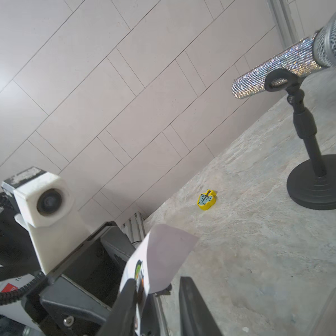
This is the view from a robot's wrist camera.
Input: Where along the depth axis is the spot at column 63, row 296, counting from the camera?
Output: 5.3 inches.
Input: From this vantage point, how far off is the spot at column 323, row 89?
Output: I'd estimate 21.3 inches.
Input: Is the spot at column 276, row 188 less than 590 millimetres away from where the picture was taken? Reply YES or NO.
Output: YES
